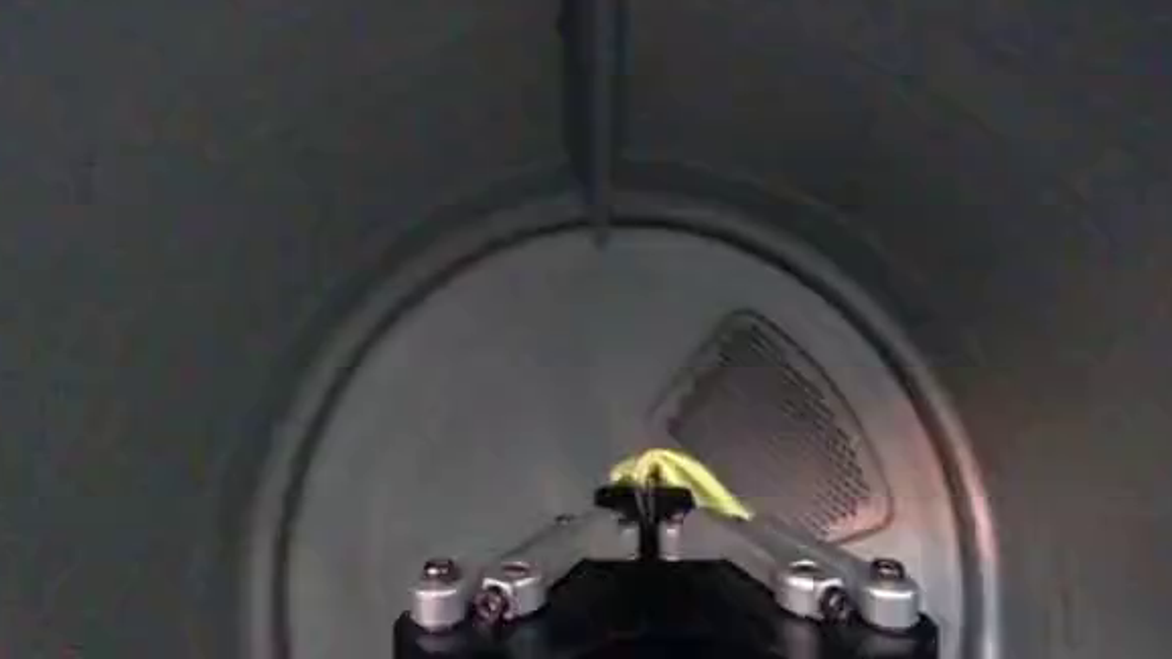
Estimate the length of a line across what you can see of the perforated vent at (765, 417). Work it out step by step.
Physical size: about 22.4 cm
Edges: (696, 356), (883, 522)
Apparent size = sqrt((883 - 696)^2 + (522 - 356)^2) = 250 px
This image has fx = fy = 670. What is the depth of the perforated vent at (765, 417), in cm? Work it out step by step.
Depth = focal length * physical size / apparent size = 670 * 22.4 / 250 = 60.0 cm
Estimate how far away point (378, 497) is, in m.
0.617
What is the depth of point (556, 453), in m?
0.637
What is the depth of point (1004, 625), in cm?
54.8
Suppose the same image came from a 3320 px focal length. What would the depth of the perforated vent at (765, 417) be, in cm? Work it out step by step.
Depth = focal length * physical size / apparent size = 3320 * 22.4 / 250 = 297.5 cm
